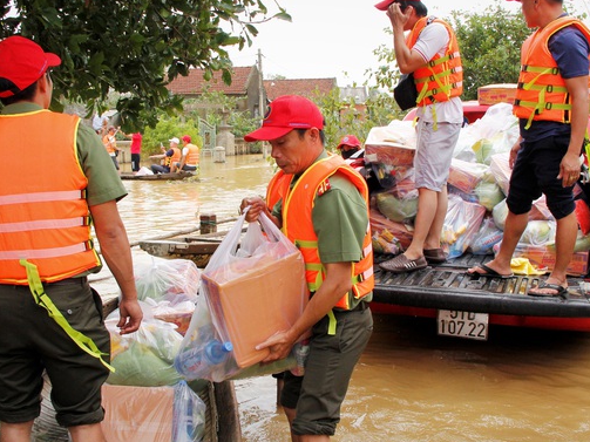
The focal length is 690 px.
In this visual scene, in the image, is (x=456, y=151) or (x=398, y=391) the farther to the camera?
(x=456, y=151)

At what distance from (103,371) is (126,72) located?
7.17ft

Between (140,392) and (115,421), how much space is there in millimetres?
185

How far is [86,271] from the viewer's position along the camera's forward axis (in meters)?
2.77

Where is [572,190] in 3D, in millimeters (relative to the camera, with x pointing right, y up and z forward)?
(1822, 200, 4517)

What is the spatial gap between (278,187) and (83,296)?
108 centimetres

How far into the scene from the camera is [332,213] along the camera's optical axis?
8.90ft

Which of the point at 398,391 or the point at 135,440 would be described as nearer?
the point at 135,440

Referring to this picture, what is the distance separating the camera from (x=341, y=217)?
2700 mm

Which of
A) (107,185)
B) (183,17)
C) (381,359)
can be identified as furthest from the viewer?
(381,359)

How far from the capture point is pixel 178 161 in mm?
22759

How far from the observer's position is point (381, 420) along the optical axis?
424 centimetres

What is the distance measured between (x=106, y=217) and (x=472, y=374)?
3115 millimetres

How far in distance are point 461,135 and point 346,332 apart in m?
4.00

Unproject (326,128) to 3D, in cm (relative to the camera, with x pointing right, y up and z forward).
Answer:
(51, 150, 1115)

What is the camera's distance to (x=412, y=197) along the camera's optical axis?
5.41 meters

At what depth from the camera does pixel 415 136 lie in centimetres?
546

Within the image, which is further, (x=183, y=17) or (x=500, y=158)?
(x=500, y=158)

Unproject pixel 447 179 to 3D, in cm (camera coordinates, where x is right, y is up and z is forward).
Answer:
(121, 33, 546)

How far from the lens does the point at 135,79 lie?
4.39 m

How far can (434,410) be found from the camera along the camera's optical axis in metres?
4.31

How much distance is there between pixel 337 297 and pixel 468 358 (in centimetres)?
283

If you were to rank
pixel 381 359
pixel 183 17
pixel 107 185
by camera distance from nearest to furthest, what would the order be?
pixel 107 185, pixel 183 17, pixel 381 359
